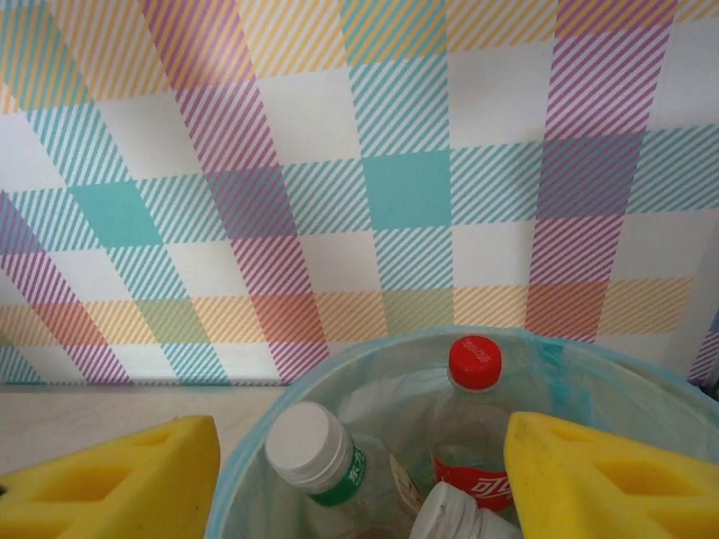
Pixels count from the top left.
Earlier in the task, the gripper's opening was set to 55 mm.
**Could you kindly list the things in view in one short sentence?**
I can see two yellow gripper fingers, a lined round container, two capped bottles, a whitish item and a plaid backdrop.

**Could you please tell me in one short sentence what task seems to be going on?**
The gripper seems to be putting items into a lined bin or taking them out.

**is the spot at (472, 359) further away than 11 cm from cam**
yep

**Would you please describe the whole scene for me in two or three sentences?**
Two yellow gripper fingers are open above a round container with a pale bluish liner. Inside it are a clear bottle with a red cap, another with a white cap, and a crumpled-looking white item. Behind it is a surface with a colourful plaid pattern.

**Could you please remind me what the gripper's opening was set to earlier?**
It was 55 mm.

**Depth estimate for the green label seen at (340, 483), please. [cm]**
23.3 cm

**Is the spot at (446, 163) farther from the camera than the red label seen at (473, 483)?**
yep

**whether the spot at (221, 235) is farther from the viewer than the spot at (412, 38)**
yep

